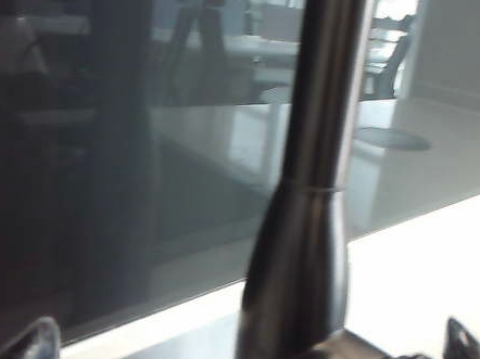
Operator: Could you estimate how far the faucet located at (318, 151) is from the fingertips of the gripper?
Options: 8.6 centimeters | 48.7 centimeters | 27.3 centimeters | 15.3 centimeters
Robot: 8.6 centimeters
